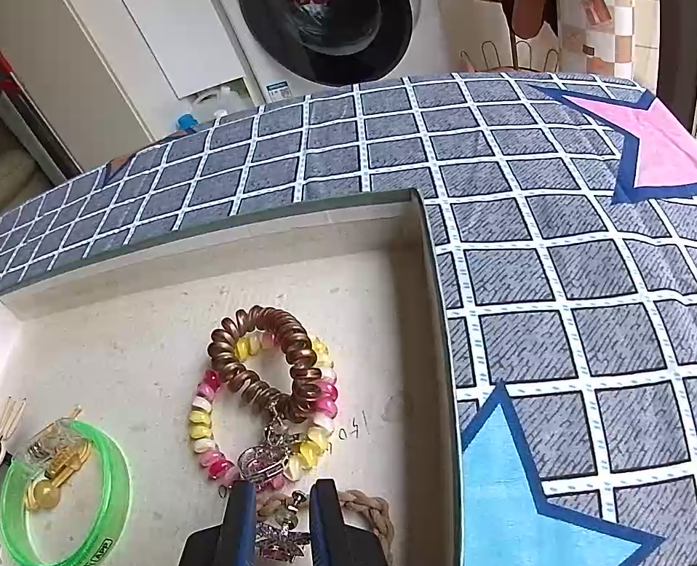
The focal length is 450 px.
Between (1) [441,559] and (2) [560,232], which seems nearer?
(1) [441,559]

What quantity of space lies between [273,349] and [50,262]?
253 mm

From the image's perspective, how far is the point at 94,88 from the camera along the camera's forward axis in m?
0.927

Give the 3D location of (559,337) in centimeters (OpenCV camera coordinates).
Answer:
(8.9, 1.8, 17.2)

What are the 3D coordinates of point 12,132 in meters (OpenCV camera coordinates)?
(-0.993, -0.542, 1.057)

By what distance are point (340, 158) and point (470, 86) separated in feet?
0.449

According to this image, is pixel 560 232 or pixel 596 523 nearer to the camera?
pixel 596 523

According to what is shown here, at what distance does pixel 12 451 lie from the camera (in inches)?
7.33

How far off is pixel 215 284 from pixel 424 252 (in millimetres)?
109

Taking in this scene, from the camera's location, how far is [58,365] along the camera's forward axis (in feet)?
0.726

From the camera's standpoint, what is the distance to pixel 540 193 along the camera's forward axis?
0.233m

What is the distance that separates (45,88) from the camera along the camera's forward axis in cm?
86.8

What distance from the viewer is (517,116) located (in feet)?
0.969

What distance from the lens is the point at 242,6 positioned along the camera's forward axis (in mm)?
1081

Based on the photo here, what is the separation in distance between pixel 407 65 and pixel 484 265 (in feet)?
4.023

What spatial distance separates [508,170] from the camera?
252mm

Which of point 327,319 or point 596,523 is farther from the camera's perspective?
point 327,319

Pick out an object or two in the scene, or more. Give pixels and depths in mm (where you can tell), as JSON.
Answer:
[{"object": "pink-yellow bead bracelet", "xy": [206, 440]}, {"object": "small silver-and-pink earring", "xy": [281, 537], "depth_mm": 127}, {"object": "braided brown bracelet", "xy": [375, 519]}, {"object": "checked cloth", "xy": [618, 321], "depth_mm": 170}, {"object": "brown coil hair tie", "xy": [265, 359]}]
